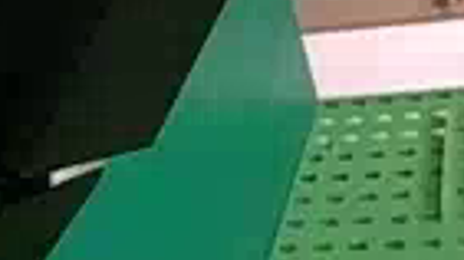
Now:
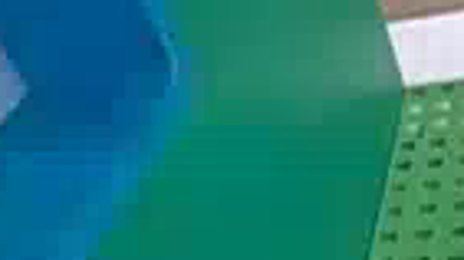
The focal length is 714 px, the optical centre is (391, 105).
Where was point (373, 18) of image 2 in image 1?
[292, 33]
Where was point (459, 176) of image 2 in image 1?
[362, 191]
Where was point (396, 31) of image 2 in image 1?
[317, 43]
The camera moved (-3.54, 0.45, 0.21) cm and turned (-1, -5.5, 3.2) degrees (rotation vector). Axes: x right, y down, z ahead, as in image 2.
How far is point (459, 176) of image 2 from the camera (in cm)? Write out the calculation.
Same point in image 1: (362, 191)
Lens distortion: small
With the camera's turn undone = (362, 191) rotated by (1, 5.5, -3.2) degrees = (435, 178)
Parallax in x = 435 − 459 = -24 px
Pixels from centre = 435 − 391 = 44 px
Depth = (focal length × move right − pixels from centre × move ahead) / parallax = (714 × (-3.54) − 44 × 0.21) / (-24) = (-2527.56 − 9.24) / (-24) = -2536.8 / (-24) = 105.7 cm
